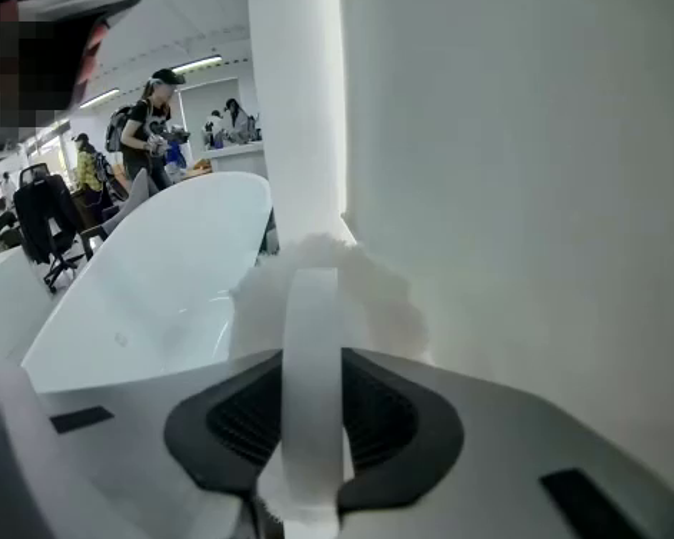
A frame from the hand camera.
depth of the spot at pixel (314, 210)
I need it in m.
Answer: About 0.487m.
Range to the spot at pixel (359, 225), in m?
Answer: Maybe 0.418m.
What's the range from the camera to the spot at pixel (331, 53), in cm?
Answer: Around 30.0cm.
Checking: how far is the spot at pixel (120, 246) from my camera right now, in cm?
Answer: About 56.5cm from the camera.
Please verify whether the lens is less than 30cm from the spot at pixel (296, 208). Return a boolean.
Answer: false
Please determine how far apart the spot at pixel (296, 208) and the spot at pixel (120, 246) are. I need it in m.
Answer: They're about 0.689m apart.
